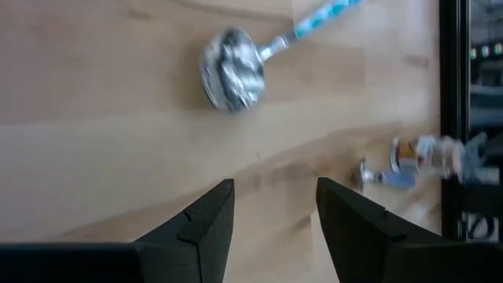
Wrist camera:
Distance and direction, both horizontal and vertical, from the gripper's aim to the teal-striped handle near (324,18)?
right by 4.1 centimeters, up by 7.9 centimeters
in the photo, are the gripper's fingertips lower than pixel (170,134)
yes
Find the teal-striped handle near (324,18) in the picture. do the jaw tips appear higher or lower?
lower
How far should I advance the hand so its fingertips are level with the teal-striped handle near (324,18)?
11.1 centimeters
